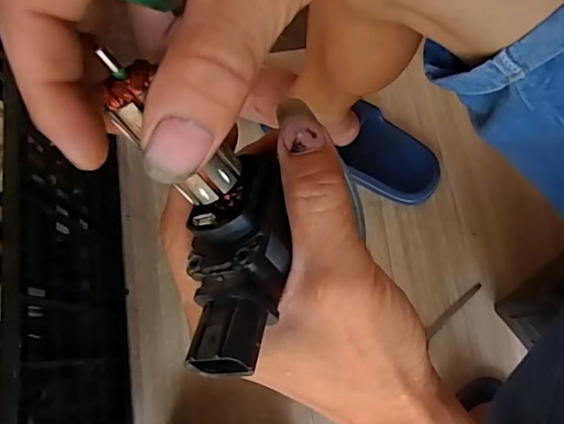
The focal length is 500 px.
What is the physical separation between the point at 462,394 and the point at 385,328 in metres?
0.56

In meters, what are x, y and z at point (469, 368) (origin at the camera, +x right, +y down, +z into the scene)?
(0.255, 0.213, 0.667)

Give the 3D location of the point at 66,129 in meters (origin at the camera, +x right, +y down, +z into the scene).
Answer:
(-0.062, -0.024, 0.150)

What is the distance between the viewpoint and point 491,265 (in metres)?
0.71

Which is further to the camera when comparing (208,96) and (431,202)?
(431,202)

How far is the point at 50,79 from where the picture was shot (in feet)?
0.47

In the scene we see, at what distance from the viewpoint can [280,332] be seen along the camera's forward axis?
0.18 meters

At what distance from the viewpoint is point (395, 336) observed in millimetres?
181

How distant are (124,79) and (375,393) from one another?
0.14 meters

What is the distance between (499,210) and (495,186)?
37 millimetres

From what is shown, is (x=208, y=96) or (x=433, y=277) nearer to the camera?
(x=208, y=96)

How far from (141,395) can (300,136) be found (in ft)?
2.01

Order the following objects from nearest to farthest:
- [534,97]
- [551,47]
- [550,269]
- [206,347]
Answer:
[206,347] → [551,47] → [534,97] → [550,269]

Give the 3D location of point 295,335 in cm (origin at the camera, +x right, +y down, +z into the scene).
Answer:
(0.5, 4.4, 17.9)

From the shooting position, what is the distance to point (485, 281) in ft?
2.29

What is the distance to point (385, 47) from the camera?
425mm

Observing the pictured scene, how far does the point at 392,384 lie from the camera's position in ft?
0.60

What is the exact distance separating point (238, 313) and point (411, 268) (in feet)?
1.89

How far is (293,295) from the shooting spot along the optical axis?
179mm

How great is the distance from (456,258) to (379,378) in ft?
1.89

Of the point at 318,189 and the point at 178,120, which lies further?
the point at 318,189

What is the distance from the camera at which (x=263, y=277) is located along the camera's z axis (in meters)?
0.17

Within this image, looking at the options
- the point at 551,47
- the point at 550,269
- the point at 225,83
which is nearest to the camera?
the point at 225,83
